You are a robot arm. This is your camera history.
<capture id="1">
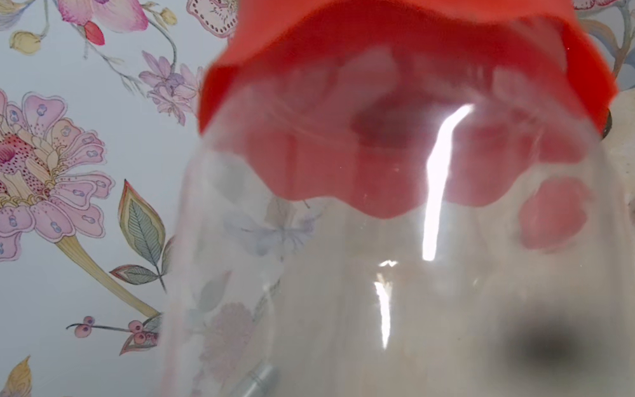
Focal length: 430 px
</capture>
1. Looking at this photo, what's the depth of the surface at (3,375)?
39.8 cm
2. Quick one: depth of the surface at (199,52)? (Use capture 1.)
59.4 cm
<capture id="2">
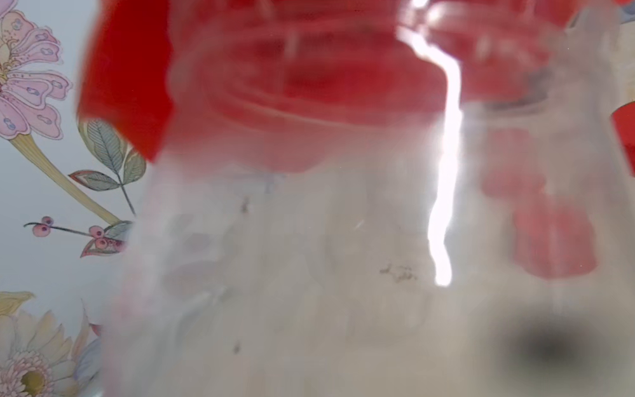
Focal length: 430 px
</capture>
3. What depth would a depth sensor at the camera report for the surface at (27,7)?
47.8 cm
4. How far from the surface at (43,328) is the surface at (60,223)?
9.6 cm
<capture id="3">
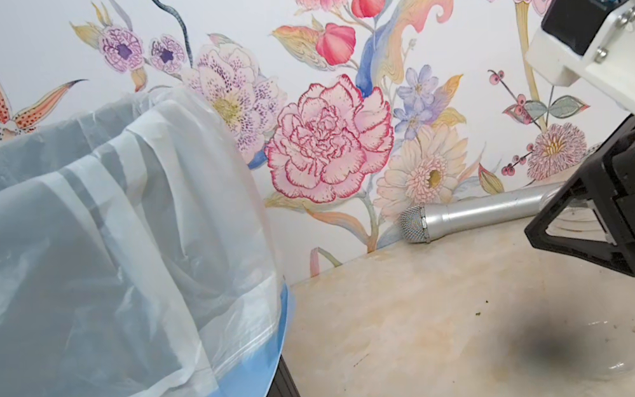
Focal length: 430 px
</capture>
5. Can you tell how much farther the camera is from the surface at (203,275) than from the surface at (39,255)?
5.9 cm
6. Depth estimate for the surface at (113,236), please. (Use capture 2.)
51.2 cm
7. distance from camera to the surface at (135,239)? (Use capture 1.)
49.4 cm
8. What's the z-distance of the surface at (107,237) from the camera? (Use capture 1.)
47.6 cm
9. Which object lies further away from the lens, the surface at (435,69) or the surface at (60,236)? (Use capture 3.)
The surface at (435,69)
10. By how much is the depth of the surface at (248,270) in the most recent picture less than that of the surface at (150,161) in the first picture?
27.2 cm
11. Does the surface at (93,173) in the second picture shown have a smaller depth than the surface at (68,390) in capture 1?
Nope
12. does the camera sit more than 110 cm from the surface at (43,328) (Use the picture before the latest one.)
Nope
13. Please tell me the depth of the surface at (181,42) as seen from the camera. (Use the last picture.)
47.7 cm
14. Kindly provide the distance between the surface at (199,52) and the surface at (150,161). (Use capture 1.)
15.6 cm
